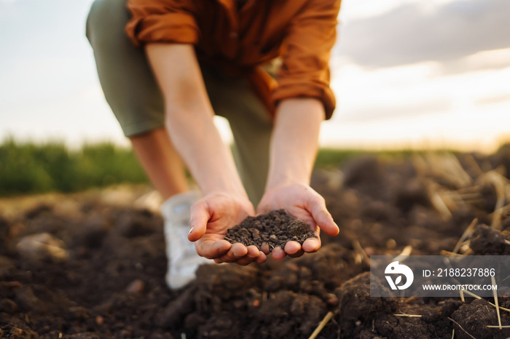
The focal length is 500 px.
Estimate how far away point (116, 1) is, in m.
0.952
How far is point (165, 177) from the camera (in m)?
1.052
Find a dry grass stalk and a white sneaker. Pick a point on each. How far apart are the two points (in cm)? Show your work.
Dry grass stalk: at (496, 301), depth ≈ 70.3 cm
White sneaker: at (180, 240), depth ≈ 98.6 cm
Offset in the image plane ≈ 48.6 cm
Depth offset = 98.6 − 70.3 = 28.3 cm
Straight-line distance = √(offset in the image plane² + depth offset²) = √(48.6² + 28.3²) = 56.2 cm
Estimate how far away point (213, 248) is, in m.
0.658
